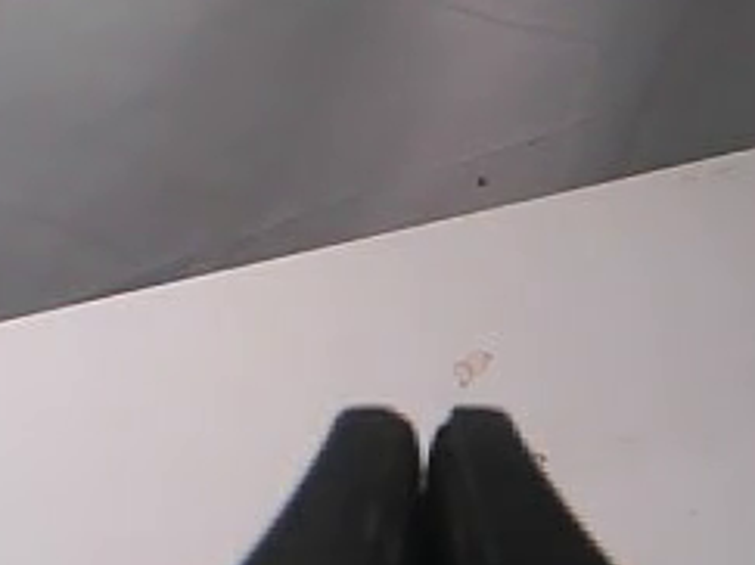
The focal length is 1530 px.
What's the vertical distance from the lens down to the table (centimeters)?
29.6 centimetres.
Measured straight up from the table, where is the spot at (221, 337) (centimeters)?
0.0 centimetres.
